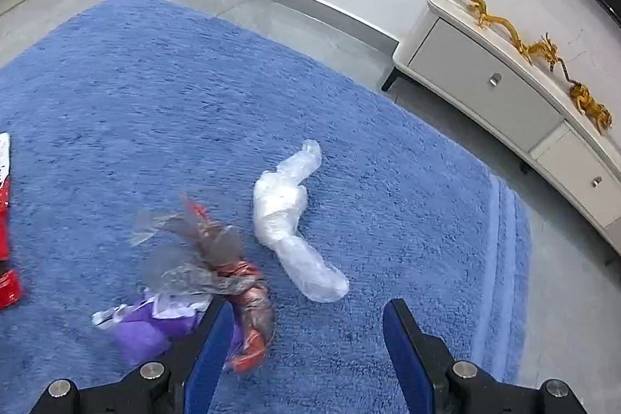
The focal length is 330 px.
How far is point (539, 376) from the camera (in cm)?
78.8
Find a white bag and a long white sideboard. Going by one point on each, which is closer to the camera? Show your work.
White bag: at (279, 192), depth ≈ 19.8 cm
Long white sideboard: at (470, 66), depth ≈ 92.8 cm
Depths: 19.8 < 92.8
Closer: white bag
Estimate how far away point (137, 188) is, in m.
0.20
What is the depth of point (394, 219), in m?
0.25
